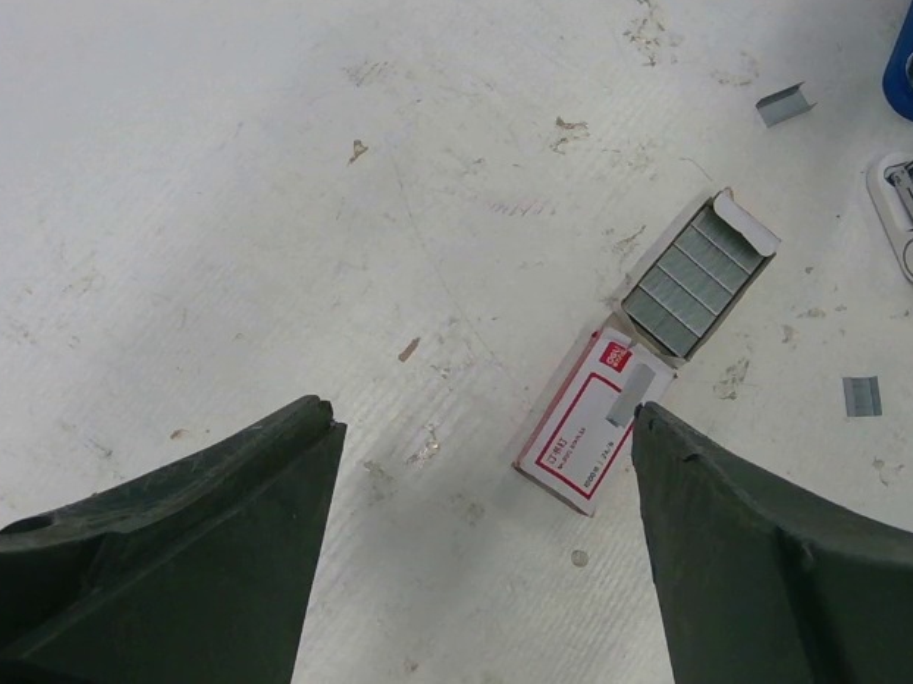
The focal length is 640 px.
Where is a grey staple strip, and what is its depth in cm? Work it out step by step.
Position in the image: (637, 383)
Edge pixels: (615, 425), (648, 367)
Span in the image = √((648 - 615)² + (425 - 367)²) = 67 px
Actual span ≈ 2.7 cm
Depth = focal length · actual span / span in the image = 640 · 2.7 / 67 = 25.8 cm
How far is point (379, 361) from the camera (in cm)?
26.4
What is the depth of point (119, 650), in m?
0.067
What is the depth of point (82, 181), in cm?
26.6
